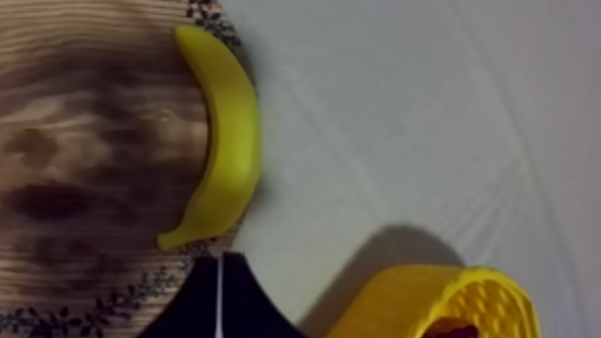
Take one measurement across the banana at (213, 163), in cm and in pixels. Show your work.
Physical size ≈ 12.5 cm
Opposite edges: (207, 238), (223, 44)
Apparent size = √((223 - 207)² + (238 - 44)²) = 195 px
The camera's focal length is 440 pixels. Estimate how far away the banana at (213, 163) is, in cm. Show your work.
Distance from the camera = focal length × physical size / apparent size = 440 × 12.5 / 195 = 28.2 cm
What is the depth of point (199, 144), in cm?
30.0
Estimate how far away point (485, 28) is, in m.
0.384
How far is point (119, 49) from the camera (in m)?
0.290
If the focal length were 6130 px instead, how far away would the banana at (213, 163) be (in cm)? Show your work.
Distance from the camera = focal length × physical size / apparent size = 6130 × 12.5 / 195 = 392.9 cm
